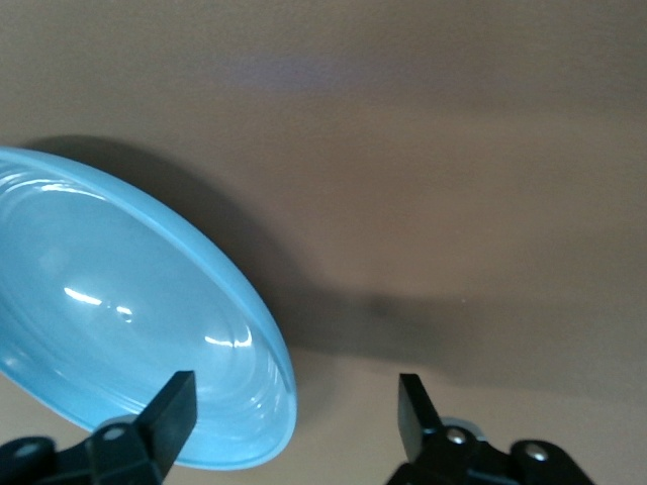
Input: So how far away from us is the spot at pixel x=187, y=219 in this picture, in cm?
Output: 15.3
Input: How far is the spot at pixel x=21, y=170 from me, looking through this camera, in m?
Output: 0.146
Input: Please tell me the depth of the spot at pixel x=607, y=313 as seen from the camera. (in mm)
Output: 125
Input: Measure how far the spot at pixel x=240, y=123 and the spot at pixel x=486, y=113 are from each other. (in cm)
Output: 7.2
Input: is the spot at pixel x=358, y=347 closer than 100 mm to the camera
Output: No
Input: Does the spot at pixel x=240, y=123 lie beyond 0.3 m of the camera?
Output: No
